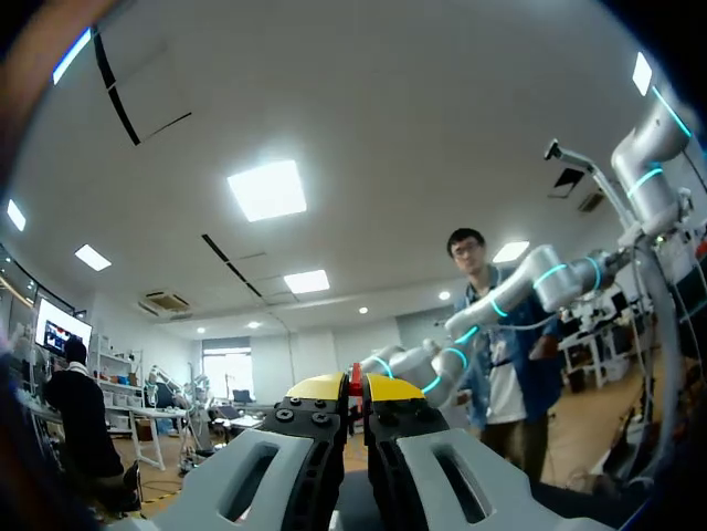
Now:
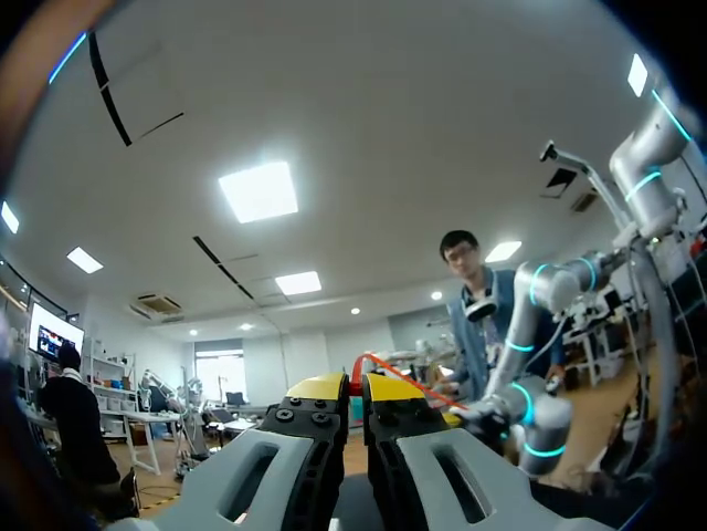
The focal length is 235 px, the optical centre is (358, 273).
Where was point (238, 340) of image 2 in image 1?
[245, 338]
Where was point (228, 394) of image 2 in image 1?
[234, 391]
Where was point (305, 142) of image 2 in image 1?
[313, 141]
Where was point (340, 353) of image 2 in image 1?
[348, 352]
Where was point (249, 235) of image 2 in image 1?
[257, 233]
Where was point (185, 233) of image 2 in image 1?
[192, 232]
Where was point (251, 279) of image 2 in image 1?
[259, 277]
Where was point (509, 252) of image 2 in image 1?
[517, 253]
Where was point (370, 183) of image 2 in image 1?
[378, 182]
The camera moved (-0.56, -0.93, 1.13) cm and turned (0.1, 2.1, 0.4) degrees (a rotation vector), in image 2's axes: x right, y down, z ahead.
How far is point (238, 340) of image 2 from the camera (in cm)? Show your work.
Match in image 1: (245, 338)
Lens distortion: too large to triangulate
Depth by eye ~ 506.2 cm
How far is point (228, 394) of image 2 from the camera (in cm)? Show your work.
Match in image 1: (234, 391)
Lens distortion: too large to triangulate
Depth by eye ~ 437.0 cm
